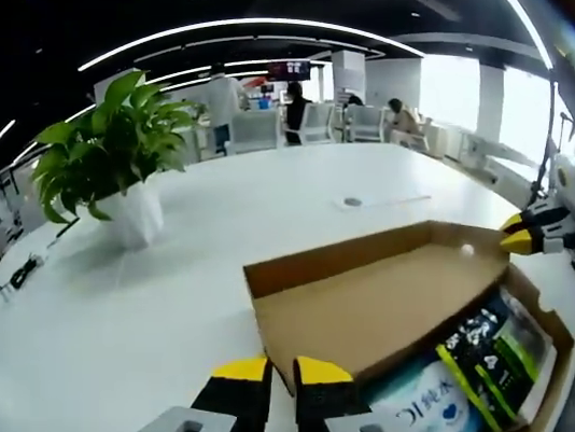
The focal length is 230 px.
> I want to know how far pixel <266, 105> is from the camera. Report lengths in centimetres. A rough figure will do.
Roughly 470 centimetres.
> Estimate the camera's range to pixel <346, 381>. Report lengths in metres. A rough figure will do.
Roughly 0.07 metres.
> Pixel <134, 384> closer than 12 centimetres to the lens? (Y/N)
N.
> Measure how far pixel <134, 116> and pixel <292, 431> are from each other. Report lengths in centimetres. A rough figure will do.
Roughly 51 centimetres.
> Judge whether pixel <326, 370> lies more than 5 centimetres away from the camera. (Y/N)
Y.
